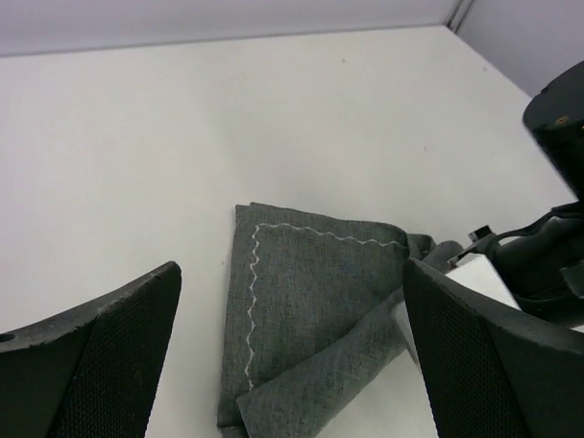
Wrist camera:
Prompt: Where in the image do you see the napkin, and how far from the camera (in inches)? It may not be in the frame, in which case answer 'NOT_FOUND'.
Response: <307, 305>, 12 in

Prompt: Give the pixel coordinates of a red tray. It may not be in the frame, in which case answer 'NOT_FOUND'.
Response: NOT_FOUND

